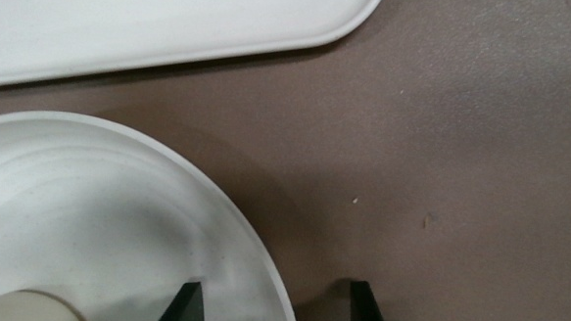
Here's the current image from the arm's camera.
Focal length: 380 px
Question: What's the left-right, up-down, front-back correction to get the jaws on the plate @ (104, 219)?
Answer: 3.0 in to the left; 1.3 in up; 0.2 in forward.

